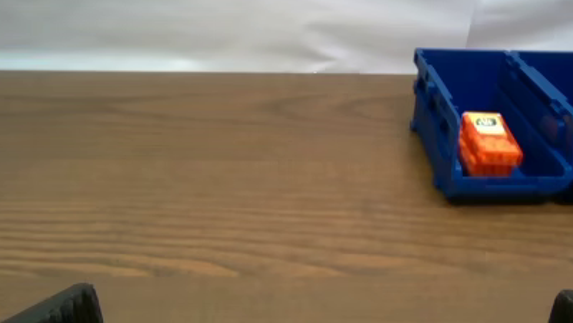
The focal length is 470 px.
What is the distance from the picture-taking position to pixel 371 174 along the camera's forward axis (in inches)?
16.75

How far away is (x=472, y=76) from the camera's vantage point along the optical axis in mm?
474

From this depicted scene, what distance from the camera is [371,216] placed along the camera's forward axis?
0.38 m

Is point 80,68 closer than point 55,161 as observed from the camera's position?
No

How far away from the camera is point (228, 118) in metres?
0.51

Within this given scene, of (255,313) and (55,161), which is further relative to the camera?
(55,161)

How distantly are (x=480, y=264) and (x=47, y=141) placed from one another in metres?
0.42

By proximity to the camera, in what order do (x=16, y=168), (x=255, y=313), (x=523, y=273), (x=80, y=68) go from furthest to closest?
(x=80, y=68), (x=16, y=168), (x=523, y=273), (x=255, y=313)

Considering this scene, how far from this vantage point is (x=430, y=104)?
41.2 cm

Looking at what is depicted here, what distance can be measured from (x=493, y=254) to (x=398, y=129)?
0.19 metres

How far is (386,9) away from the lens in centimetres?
55.5

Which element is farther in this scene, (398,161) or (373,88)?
(373,88)

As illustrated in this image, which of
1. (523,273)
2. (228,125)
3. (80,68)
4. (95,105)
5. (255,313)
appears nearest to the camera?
(255,313)

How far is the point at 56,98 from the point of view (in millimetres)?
555

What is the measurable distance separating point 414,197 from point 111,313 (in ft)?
0.82

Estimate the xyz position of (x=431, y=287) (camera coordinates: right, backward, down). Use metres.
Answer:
(0.100, -0.315, 0.086)

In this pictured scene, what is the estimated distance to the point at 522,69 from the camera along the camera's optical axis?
0.41 meters

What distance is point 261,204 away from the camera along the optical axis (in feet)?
1.28

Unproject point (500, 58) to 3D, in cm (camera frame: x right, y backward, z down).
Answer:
(21.9, -45.6, -10.5)

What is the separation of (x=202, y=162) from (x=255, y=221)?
0.328ft

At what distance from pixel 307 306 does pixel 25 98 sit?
0.44m

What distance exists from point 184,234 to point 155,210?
0.136 ft

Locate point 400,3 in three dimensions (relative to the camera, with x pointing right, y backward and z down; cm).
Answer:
(13.9, -55.0, -19.2)
